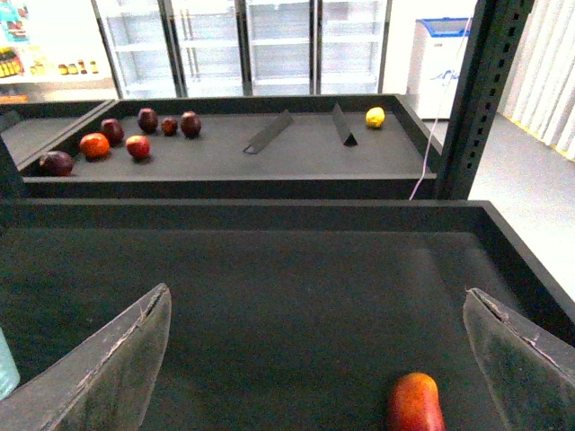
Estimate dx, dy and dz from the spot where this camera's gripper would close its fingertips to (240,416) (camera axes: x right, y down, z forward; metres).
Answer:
(-0.070, 0.236, 0.366)

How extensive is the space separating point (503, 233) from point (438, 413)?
15.55 inches

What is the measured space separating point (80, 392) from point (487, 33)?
72.4 cm

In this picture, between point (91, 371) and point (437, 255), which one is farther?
point (437, 255)

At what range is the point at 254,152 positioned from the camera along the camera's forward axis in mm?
1146

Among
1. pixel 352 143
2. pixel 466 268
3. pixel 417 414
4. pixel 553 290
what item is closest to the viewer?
pixel 417 414

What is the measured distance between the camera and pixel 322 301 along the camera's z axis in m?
0.627

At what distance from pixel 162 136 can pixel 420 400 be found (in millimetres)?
1180

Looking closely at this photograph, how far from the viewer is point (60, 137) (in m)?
1.108

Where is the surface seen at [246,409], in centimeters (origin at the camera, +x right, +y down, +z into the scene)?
(-5.5, 25.3, 47.3)

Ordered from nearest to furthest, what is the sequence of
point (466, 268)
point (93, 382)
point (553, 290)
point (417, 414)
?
1. point (93, 382)
2. point (417, 414)
3. point (553, 290)
4. point (466, 268)

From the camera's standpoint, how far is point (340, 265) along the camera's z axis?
701mm

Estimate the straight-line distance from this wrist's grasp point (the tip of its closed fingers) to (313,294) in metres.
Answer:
0.553

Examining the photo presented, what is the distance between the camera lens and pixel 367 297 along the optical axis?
0.630 m

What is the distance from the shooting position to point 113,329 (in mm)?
75

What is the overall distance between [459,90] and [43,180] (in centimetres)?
97.9

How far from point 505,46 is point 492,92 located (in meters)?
0.072

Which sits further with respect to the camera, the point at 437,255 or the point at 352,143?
the point at 352,143

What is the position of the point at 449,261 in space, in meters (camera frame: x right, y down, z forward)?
(0.317, 0.082, 0.699)

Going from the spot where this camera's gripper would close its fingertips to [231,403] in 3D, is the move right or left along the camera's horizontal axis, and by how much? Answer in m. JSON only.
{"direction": "left", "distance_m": 0.084}

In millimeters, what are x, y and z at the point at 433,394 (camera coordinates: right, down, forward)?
(177, 212, 431)

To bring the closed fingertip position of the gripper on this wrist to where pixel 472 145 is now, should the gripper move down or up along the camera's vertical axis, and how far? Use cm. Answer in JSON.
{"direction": "up", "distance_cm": 16.4}

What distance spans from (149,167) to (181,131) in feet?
0.973

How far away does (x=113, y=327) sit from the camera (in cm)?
7.6

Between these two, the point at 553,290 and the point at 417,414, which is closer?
the point at 417,414

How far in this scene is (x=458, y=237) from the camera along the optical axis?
0.759m

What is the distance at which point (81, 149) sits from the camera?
3.735ft
